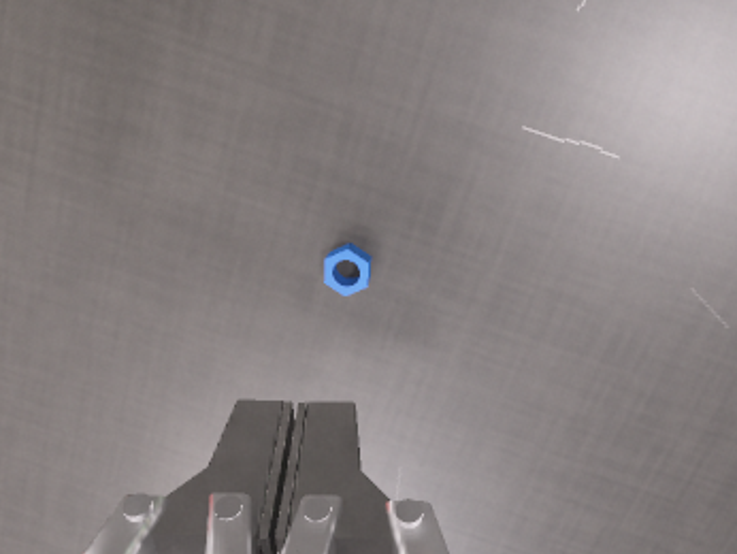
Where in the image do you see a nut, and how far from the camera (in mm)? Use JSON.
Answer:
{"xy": [337, 278], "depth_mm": 207}

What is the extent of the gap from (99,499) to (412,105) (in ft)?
0.583

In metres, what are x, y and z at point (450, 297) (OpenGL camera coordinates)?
(0.025, -0.006, -0.209)

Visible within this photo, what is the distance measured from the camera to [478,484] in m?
0.230

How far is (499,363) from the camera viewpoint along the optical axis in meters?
0.214

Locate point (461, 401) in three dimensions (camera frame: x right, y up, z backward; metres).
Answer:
(0.030, -0.040, -0.220)

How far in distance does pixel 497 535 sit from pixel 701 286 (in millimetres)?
108

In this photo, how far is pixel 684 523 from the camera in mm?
226

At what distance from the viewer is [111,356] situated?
230 millimetres

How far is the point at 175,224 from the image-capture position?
0.211 m

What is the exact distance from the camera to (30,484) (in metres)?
0.253

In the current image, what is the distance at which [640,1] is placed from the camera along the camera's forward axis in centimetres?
17.5

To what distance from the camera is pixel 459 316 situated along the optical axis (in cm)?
21.0
